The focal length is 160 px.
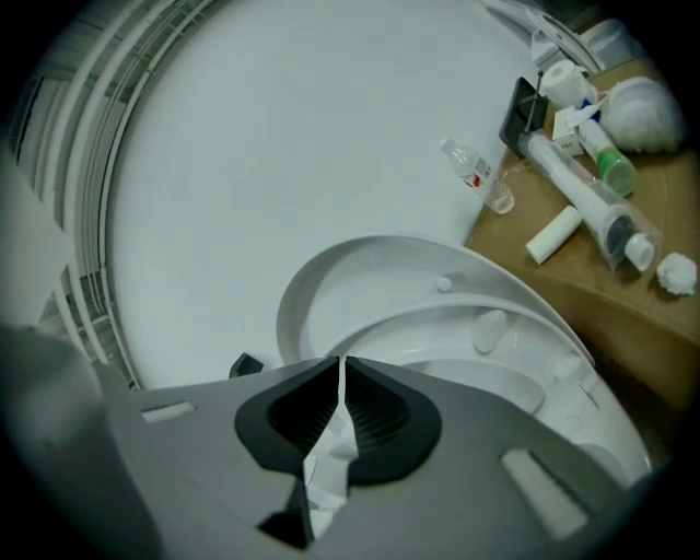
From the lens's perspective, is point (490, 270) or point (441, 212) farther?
point (441, 212)

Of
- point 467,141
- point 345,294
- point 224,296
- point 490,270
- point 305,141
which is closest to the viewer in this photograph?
point 490,270

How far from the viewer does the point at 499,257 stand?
280mm

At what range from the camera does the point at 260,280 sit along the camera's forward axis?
48.4 centimetres

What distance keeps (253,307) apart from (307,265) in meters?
0.433

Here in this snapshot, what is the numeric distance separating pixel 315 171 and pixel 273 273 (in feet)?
1.027

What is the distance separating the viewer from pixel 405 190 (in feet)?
1.252

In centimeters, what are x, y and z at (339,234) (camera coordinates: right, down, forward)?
(-2.1, -11.4, 42.7)

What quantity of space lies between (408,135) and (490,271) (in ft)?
1.346

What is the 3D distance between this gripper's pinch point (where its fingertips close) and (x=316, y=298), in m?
0.140

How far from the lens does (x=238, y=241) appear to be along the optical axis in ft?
1.486

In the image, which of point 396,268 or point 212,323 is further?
point 212,323

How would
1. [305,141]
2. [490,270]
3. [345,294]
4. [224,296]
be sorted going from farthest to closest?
[224,296] > [305,141] > [345,294] > [490,270]

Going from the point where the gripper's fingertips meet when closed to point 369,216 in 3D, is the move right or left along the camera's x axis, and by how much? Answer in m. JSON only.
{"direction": "right", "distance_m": 0.062}

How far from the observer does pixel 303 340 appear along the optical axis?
26.7cm

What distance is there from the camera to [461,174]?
282 mm

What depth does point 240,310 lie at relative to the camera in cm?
52.4

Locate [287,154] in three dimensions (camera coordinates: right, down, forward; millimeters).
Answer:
(-163, -333, 373)

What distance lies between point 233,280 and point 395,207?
548 millimetres

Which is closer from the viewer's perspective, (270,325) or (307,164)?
(307,164)

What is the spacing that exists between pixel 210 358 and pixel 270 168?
0.863m

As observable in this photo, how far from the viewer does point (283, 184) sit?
398 millimetres

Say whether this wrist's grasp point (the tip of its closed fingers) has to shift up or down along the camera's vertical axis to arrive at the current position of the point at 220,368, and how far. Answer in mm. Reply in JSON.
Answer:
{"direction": "down", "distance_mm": 390}

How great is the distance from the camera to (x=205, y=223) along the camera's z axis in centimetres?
44.4

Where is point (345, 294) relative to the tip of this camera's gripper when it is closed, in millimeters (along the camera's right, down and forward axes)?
(4, -30, 120)

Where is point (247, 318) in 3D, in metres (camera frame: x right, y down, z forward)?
(-0.356, 0.146, 0.531)

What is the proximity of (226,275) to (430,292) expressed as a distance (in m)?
0.591
